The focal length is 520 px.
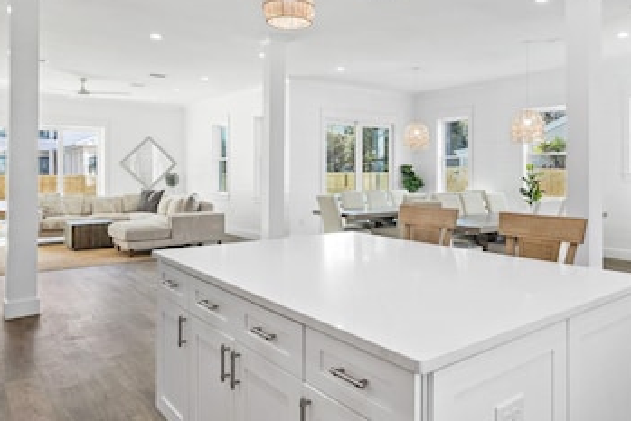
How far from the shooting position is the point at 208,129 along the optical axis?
1116cm

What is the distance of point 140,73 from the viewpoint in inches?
327

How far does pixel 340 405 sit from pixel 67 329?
11.9 ft

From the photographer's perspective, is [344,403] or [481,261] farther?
[481,261]

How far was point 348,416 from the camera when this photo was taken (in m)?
1.30

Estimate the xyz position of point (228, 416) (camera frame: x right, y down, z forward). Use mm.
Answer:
(-285, 706, 1917)

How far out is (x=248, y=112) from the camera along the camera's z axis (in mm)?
9624

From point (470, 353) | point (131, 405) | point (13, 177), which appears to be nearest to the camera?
point (470, 353)

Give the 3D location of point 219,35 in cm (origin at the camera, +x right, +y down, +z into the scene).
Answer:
(-106, -200, 595)

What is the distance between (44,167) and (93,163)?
86 centimetres

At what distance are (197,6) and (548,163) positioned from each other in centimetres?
557

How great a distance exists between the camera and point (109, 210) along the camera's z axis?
1049cm

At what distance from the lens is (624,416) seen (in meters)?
1.64

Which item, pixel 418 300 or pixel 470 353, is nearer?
pixel 470 353

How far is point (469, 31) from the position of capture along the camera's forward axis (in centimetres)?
546

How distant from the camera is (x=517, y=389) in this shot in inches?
50.7

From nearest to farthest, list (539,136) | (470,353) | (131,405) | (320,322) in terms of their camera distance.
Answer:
1. (470,353)
2. (320,322)
3. (131,405)
4. (539,136)

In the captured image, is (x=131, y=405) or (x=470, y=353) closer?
(x=470, y=353)

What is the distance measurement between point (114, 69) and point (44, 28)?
2159mm

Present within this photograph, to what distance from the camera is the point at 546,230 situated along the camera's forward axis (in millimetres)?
2328

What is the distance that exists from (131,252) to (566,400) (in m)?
7.41

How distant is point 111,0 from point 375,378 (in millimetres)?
4755

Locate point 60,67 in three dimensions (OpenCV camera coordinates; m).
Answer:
(-3.61, -2.08, 7.90)
